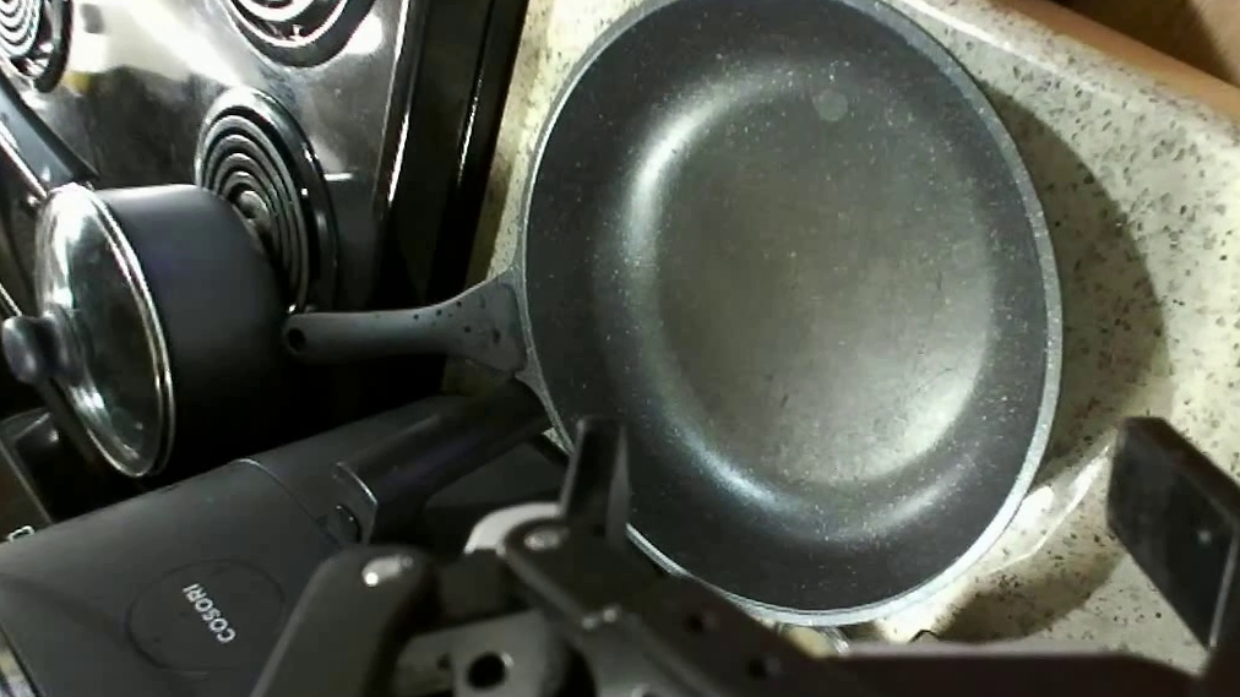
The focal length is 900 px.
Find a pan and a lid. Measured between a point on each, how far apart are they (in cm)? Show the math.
Pan: at (775, 295), depth ≈ 42.7 cm
Lid: at (93, 295), depth ≈ 56.1 cm
Difference in the image plane ≈ 41.5 cm
Depth difference = 56.1 − 42.7 = 13.4 cm
Distance = √(difference in the image plane² + depth difference²) = √(41.5² + 13.4²) = 43.6 cm
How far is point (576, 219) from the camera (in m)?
0.447
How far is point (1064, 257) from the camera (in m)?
0.347
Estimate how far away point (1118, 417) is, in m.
0.345
